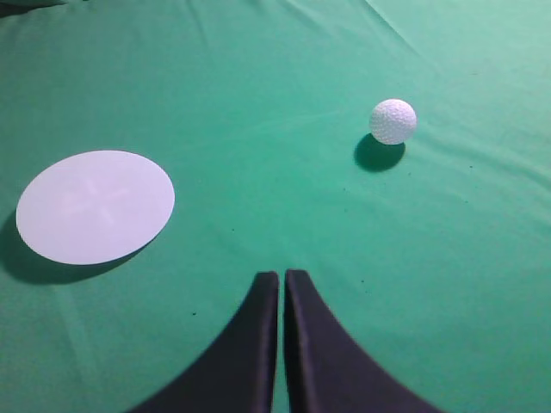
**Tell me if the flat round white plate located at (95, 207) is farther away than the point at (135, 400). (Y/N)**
Y

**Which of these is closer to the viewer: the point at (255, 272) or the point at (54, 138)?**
the point at (255, 272)

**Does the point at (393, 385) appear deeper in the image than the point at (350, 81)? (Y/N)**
N

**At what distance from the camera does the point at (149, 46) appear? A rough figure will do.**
approximately 52 cm

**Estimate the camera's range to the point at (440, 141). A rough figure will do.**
approximately 39 cm

